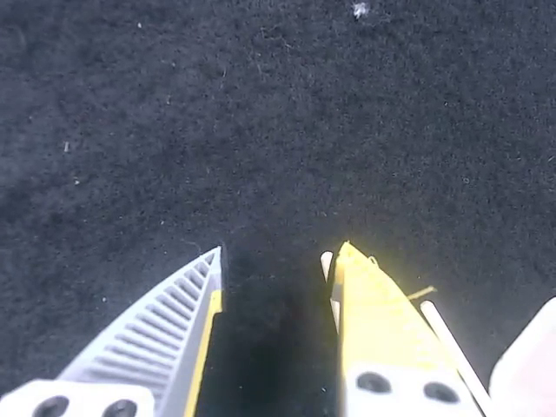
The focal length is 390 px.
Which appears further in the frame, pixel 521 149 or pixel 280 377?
pixel 521 149

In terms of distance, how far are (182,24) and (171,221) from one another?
0.070m

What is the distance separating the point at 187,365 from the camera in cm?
8.6

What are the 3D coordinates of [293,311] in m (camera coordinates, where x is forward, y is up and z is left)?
(0.150, -0.041, -0.010)

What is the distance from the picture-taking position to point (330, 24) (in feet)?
0.522

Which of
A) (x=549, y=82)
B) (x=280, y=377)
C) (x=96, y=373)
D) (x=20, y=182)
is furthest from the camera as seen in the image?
(x=549, y=82)

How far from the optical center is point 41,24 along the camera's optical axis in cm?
12.6

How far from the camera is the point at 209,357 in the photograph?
139mm

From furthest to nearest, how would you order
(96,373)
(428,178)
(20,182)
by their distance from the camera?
1. (428,178)
2. (20,182)
3. (96,373)

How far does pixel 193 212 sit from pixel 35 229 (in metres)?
0.049

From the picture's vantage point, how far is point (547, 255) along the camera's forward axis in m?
0.187

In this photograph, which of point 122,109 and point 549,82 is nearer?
point 122,109

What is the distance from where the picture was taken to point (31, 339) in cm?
12.3

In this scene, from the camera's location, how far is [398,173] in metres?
0.167

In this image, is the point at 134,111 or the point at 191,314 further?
the point at 134,111

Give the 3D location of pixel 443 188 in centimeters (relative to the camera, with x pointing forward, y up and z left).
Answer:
(17.3, 0.7, -7.6)

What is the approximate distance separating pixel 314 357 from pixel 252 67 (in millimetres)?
112

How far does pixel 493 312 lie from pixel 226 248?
0.124m

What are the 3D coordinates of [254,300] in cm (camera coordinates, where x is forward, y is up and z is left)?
(14.5, -3.6, 0.5)

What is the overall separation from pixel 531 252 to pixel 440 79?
3.58 inches

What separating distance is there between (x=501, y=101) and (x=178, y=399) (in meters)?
0.186

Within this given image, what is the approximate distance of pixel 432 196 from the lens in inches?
6.73

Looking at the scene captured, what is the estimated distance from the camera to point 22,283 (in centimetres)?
12.2
